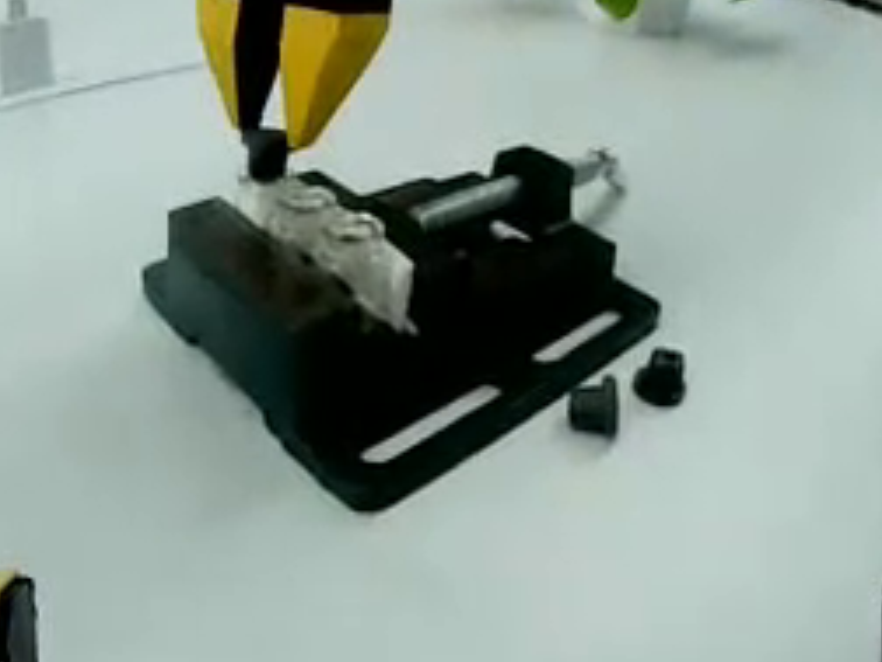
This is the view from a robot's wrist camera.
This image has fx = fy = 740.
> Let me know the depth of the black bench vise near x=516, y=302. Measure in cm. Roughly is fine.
around 25 centimeters
